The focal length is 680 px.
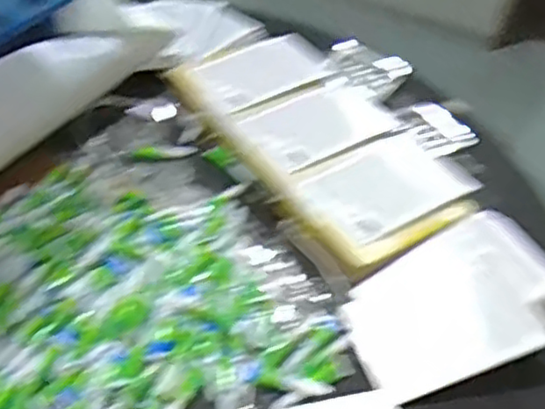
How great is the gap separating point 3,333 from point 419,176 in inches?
19.83

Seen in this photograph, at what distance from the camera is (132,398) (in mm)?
621

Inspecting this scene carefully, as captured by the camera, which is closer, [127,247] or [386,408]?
[386,408]

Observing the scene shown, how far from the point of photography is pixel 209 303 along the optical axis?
2.276ft

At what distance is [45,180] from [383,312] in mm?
418

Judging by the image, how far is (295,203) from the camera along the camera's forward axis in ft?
2.560

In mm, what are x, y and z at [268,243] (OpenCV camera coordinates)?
(-5, 44, 767)

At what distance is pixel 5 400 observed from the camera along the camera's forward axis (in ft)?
2.029

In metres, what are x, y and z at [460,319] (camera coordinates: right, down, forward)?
(0.185, 0.114, 0.680)

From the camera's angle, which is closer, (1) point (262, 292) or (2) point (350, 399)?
(2) point (350, 399)

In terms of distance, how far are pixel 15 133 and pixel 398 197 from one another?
0.457 m

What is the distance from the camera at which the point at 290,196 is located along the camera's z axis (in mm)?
787

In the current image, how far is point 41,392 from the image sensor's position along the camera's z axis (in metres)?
0.624

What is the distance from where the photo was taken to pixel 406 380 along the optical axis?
0.651 meters

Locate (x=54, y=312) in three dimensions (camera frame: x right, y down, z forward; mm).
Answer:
(-214, 106, 665)

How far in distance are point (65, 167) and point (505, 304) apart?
1.715 feet

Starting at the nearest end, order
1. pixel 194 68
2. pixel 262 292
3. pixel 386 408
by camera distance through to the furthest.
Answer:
pixel 386 408 → pixel 262 292 → pixel 194 68

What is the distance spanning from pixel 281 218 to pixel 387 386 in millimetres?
229

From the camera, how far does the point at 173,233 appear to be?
0.752 metres

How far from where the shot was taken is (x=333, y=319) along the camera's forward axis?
0.700 meters

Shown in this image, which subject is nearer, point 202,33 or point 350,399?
point 350,399

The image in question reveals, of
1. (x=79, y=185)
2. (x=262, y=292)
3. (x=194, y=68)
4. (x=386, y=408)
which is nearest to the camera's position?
(x=386, y=408)

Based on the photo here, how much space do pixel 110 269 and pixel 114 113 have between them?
1.059 feet
